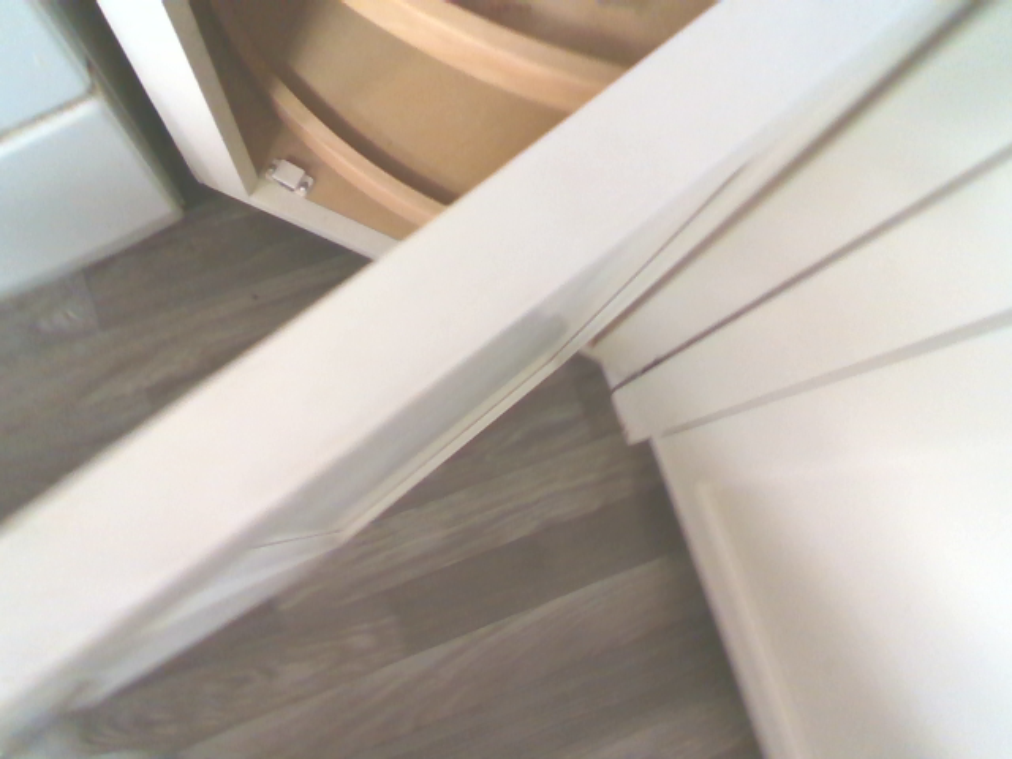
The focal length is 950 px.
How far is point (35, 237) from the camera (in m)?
0.747
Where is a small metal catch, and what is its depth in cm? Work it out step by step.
Position in the image: (286, 176)
Edge pixels: (270, 166), (309, 187)
Apparent size = sqrt((309 - 270)^2 + (187 - 166)^2) = 44 px
Physical size ≈ 3.7 cm
Depth = focal length * physical size / apparent size = 950 * 3.7 / 44 = 79.9 cm
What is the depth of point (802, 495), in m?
0.635
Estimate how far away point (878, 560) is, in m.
0.566
